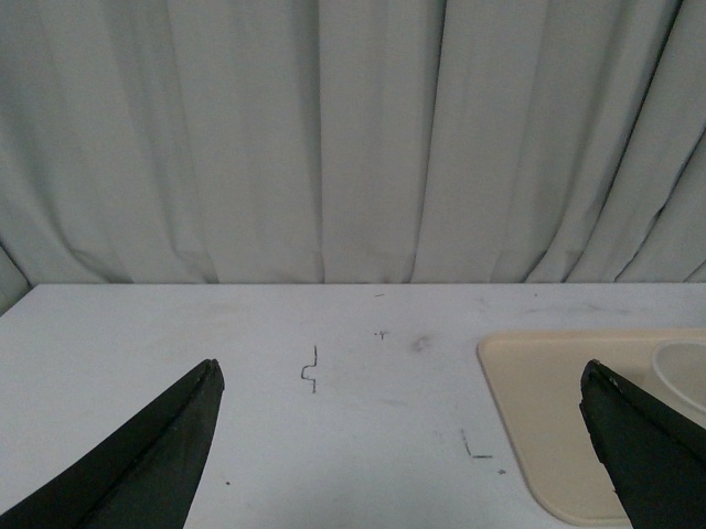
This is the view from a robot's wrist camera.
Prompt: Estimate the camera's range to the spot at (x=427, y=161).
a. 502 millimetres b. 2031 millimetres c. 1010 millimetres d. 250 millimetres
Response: a

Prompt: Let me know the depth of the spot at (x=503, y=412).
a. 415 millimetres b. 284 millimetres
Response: a

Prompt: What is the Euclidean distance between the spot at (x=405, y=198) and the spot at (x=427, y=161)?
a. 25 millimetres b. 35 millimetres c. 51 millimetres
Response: c

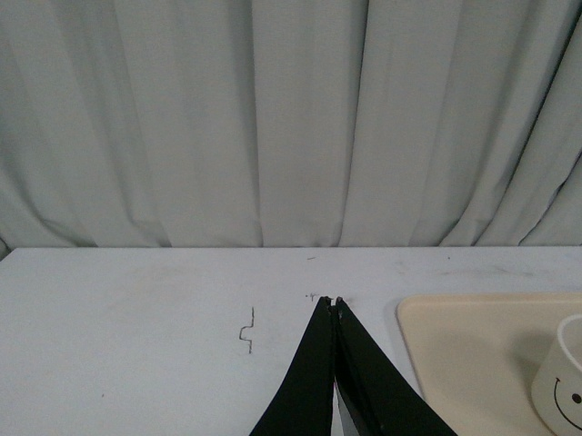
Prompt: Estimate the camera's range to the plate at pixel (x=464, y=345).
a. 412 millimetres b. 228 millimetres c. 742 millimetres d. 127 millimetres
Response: a

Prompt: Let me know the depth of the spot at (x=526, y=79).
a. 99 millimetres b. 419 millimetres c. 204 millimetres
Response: b

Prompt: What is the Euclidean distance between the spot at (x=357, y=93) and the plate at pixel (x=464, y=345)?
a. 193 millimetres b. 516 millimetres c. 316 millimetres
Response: c

